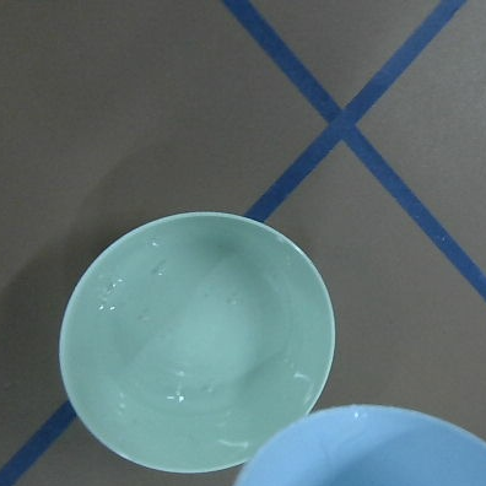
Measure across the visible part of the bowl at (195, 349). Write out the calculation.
Actual span ~ 12.5 cm
Opposite edges: (86, 425), (303, 254)
Span in the image = sqrt((303 - 86)**2 + (425 - 254)**2) = 276 px
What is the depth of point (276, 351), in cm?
29.5
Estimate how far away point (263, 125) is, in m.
0.288
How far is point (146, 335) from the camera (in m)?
0.282
